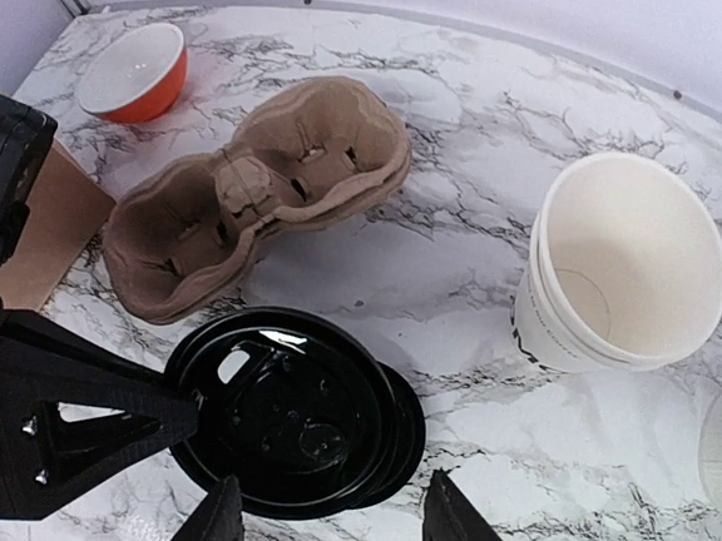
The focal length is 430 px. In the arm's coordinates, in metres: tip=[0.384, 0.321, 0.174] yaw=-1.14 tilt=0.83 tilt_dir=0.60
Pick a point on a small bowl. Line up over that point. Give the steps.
Small bowl: at (130, 84)
Spot straight below the gripper: (361, 475)
Gap right in the picture ≈ -0.223 m
Gap up in the picture ≈ 0.331 m
Picture right, in the arm's axes = (cos(yaw), sin(yaw)) = (cos(-1.14), sin(-1.14)) = (0.418, -0.909)
Picture up, in the arm's axes = (-sin(yaw), cos(yaw)) = (0.909, 0.418)
Move = gap right × picture right + gap up × picture up = -0.223 × (0.418, -0.909) + 0.331 × (0.909, 0.418) = (0.208, 0.341) m
Target = tip + move = (0.384, 0.321) + (0.208, 0.341) = (0.592, 0.662) m
Length of the move = √(0.208² + 0.341²) = 0.399 m
Lined up already (within 0.02 m)? 0.399 ≥ 0.02, so no
